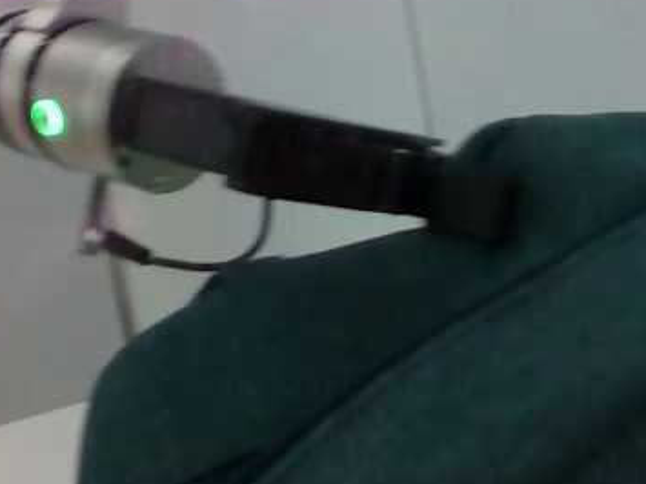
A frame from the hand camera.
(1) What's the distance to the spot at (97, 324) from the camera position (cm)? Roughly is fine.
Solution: The spot at (97, 324) sits about 133 centimeters away.
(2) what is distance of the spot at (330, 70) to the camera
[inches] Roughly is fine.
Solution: I'd say 32 inches.
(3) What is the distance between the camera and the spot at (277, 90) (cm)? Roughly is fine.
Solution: It's 89 centimeters away.
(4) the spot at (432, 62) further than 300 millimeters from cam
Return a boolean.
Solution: true
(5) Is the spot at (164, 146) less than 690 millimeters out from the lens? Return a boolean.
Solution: true
